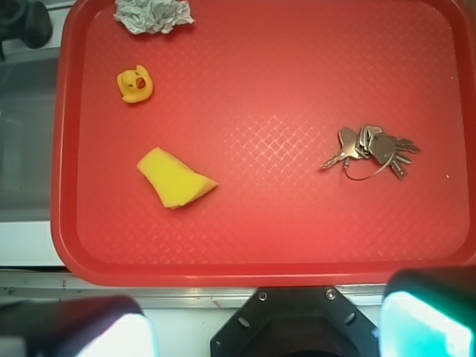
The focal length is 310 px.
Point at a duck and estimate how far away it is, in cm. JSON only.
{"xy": [135, 83], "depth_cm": 27.2}
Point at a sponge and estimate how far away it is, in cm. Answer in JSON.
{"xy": [175, 177], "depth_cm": 26.2}
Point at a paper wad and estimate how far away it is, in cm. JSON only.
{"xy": [153, 7], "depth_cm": 26.3}
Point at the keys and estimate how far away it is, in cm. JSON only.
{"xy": [371, 151], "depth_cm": 28.3}
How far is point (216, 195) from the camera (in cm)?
28.2
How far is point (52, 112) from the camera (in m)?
0.286
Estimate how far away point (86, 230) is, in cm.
27.7
